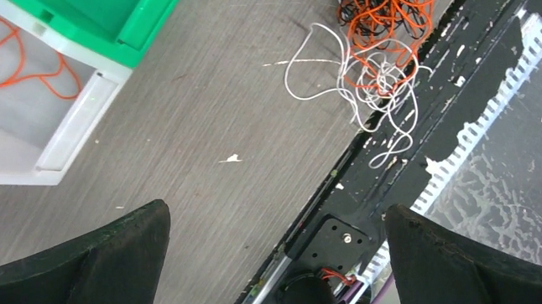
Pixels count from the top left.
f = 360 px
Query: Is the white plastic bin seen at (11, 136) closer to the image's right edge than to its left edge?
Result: no
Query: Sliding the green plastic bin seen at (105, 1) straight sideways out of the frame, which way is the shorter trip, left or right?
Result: left
